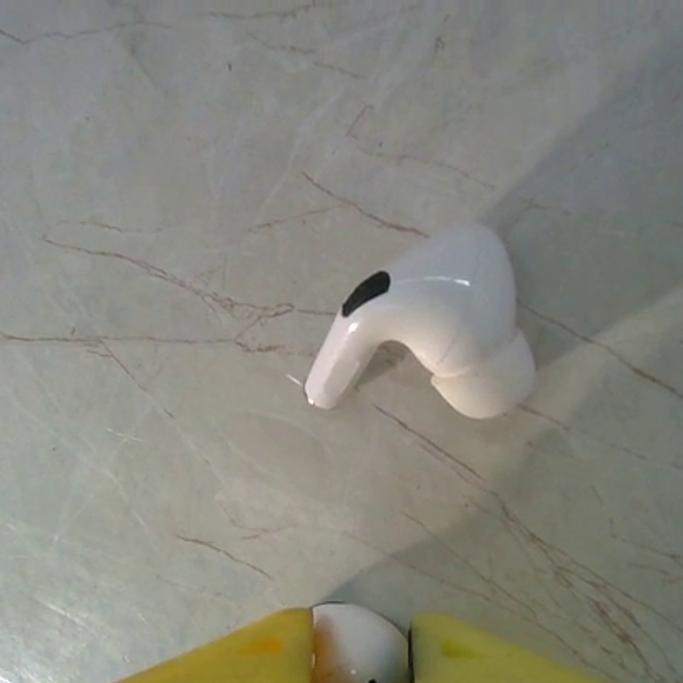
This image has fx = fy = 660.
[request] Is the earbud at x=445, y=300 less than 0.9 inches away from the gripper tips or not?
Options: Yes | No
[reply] No
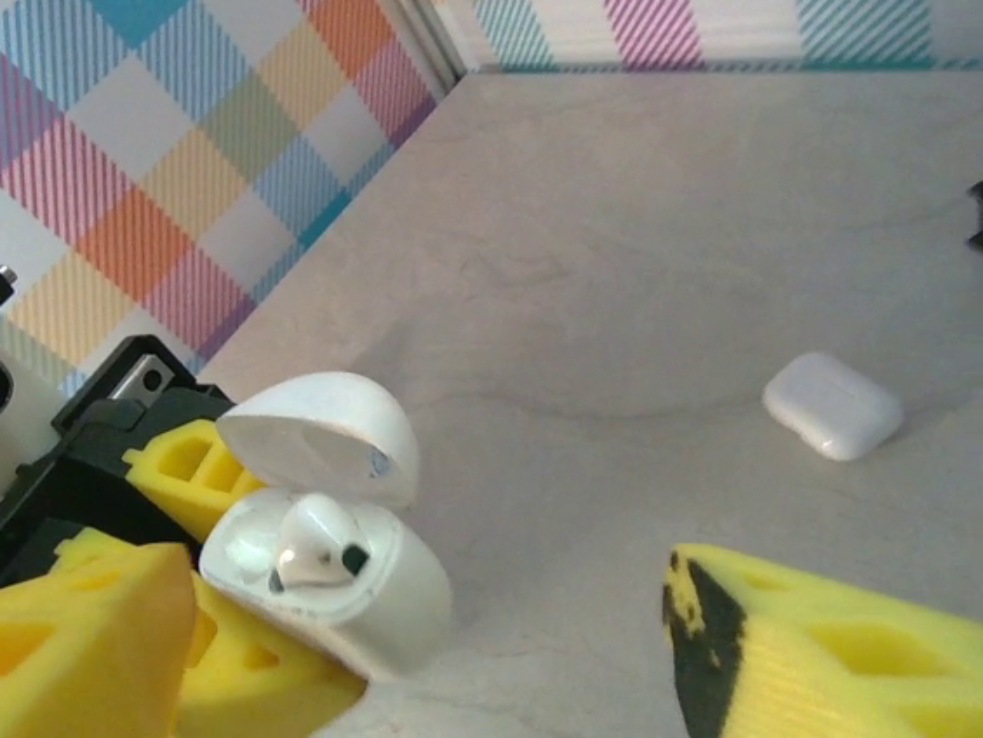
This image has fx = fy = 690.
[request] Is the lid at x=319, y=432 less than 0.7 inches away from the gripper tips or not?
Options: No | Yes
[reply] No
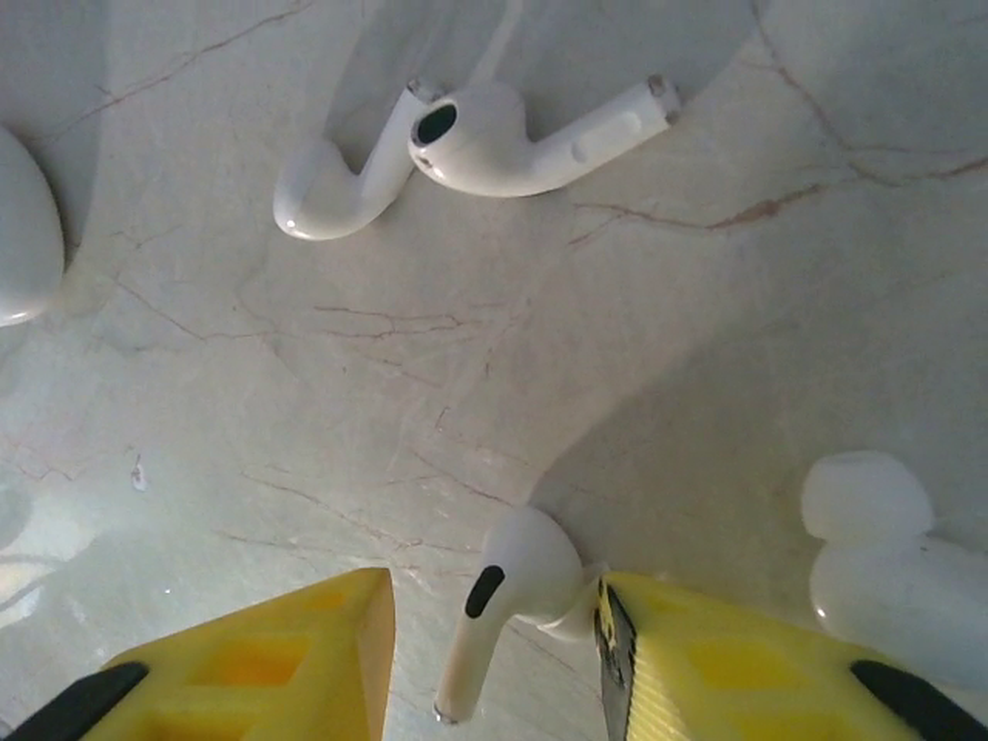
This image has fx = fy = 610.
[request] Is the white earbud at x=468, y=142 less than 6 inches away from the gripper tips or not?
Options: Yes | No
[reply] Yes
